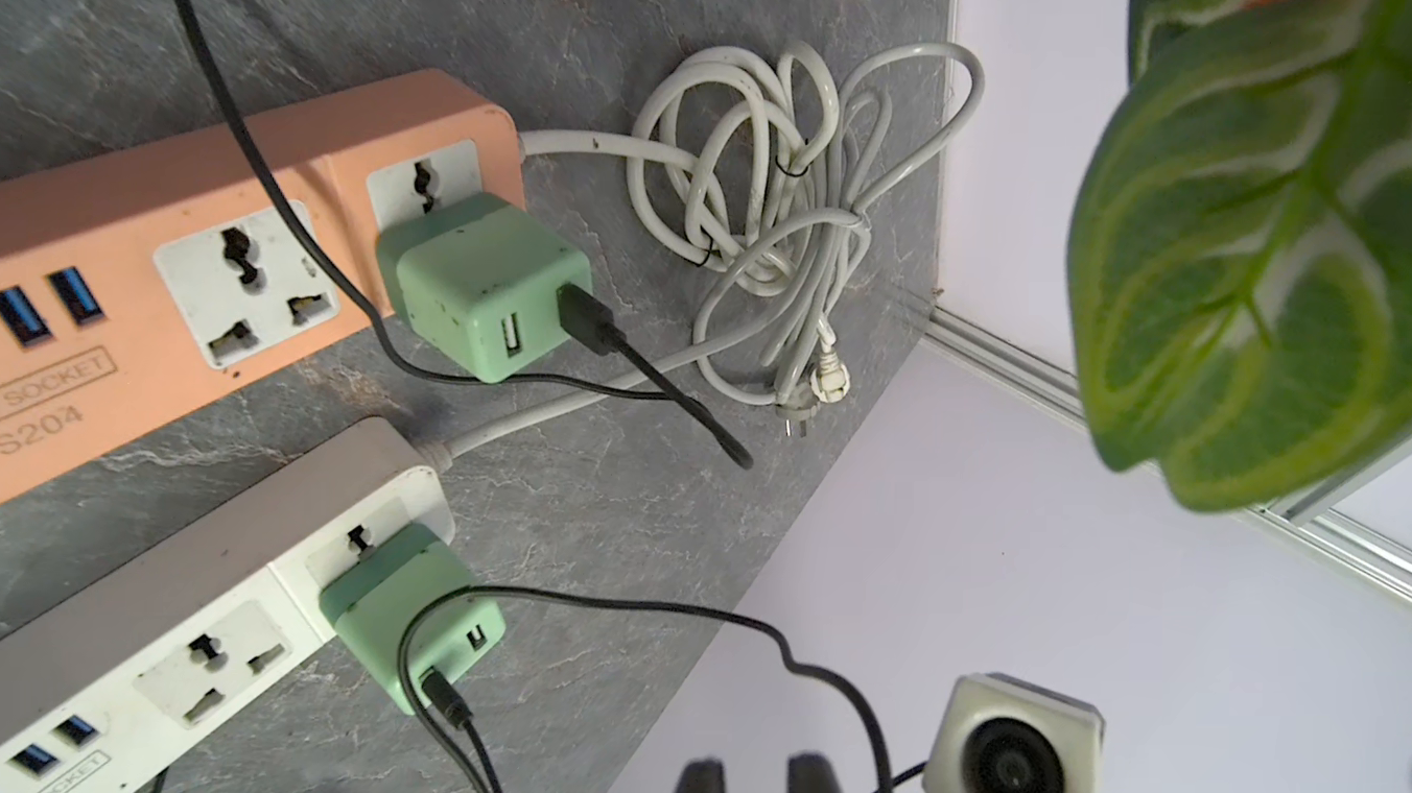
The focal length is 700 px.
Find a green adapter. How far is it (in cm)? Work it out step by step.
Position in the image: (473, 265)
Edges: (401, 223), (565, 340)
Apparent size = √((565 - 401)² + (340 - 223)²) = 201 px
Real size ≈ 5.4 cm
Depth = focal length × real size / apparent size = 700 × 5.4 / 201 = 18.8 cm
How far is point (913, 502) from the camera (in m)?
0.793
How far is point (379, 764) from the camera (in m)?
0.360
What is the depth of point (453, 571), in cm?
24.2
